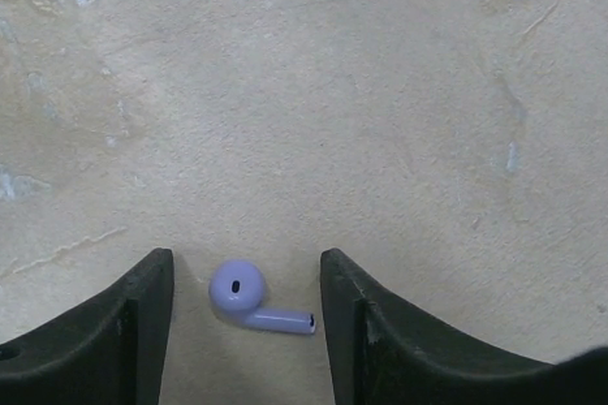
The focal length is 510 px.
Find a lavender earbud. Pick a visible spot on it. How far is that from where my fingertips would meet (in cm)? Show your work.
Where the fingertips would meet: at (246, 260), depth ≈ 15.0 cm
Lavender earbud: at (237, 283), depth ≈ 14.6 cm
Forward = object depth − fingertip depth = 14.6 − 15.0 = -0.4 cm
Right of the fingertips ≈ -0.3 cm
Down from the fingertips ≈ 0.6 cm
Total distance = √(forward² + right² + down²) = √((-0.4)² + (-0.3)² + 0.6²) = 0.8 cm
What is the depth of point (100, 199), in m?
0.155
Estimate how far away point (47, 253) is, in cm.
15.4
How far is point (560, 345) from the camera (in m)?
0.154
